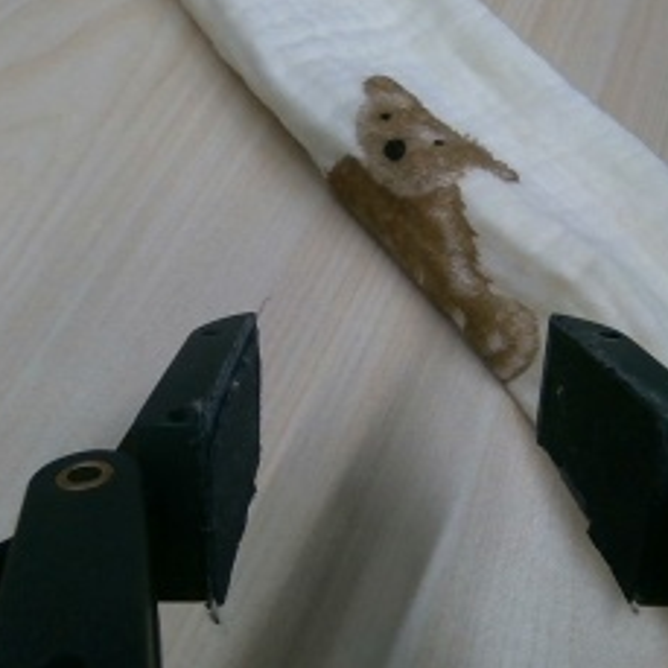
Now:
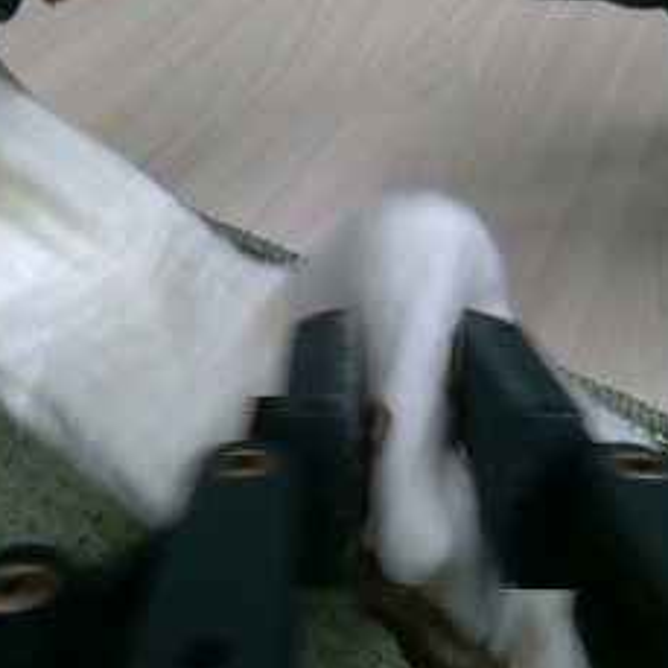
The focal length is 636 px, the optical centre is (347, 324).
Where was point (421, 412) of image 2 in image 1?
moved
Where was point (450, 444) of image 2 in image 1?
moved
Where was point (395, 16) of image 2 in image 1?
out of view
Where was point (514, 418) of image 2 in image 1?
on the gripper
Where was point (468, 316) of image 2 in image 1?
on the gripper
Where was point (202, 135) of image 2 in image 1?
out of view
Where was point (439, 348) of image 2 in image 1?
moved
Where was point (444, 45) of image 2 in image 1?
out of view
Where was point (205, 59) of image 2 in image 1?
out of view
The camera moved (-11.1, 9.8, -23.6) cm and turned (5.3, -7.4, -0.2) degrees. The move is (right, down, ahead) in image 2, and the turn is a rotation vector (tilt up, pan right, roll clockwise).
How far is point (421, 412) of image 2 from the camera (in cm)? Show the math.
Match in image 1: it moved, so can't triangulate
Estimated depth ≈ 9.5 cm
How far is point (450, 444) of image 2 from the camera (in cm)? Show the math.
Match in image 1: it moved, so can't triangulate
Estimated depth ≈ 9.7 cm
